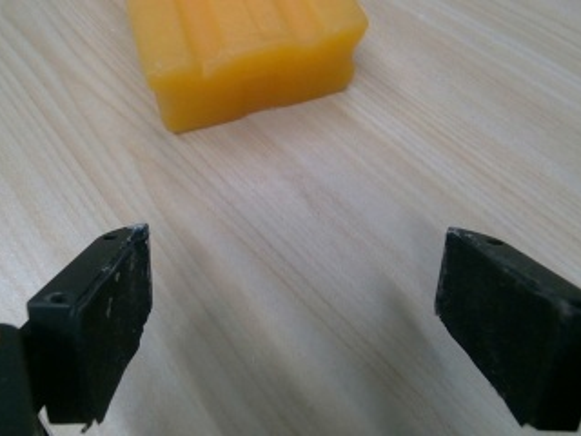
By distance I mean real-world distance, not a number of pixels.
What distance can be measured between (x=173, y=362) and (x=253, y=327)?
0.080 ft

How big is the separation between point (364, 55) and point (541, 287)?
11.5 centimetres

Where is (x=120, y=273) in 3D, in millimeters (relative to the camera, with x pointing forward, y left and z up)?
(73, 32, -11)

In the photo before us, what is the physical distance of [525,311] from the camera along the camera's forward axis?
70 mm

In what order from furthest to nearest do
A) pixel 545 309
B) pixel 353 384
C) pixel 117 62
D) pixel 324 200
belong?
pixel 117 62 > pixel 324 200 > pixel 353 384 > pixel 545 309

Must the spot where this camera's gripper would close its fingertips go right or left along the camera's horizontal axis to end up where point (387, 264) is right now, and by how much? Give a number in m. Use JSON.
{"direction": "right", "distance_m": 0.030}

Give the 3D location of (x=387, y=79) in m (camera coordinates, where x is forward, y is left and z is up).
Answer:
(0.150, -0.036, 0.052)

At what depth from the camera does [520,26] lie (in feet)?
0.531

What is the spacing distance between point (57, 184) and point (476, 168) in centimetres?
14.3

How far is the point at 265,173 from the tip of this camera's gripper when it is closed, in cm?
3.1

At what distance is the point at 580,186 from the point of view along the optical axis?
13.5cm

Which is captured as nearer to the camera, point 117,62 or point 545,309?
point 545,309

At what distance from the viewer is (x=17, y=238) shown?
12.2cm

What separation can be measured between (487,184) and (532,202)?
0.014 meters

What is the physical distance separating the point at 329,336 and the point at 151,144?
0.290ft

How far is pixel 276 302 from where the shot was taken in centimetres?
11.7

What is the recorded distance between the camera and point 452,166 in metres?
0.137

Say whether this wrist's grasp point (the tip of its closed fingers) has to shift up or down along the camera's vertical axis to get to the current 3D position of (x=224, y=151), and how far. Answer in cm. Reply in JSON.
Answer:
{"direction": "up", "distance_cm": 3.0}

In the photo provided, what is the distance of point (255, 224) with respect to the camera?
0.126 metres

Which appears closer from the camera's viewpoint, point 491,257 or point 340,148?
point 491,257

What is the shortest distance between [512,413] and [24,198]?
5.80 inches

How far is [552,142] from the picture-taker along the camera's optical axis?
140mm

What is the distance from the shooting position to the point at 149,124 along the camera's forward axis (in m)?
0.141

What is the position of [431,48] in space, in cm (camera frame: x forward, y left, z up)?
(15.7, -5.4, 6.5)

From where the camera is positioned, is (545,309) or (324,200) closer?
(545,309)

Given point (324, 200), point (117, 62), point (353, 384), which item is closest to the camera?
point (353, 384)

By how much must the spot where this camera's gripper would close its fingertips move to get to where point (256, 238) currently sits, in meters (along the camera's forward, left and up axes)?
(0.012, 0.009, 0.000)
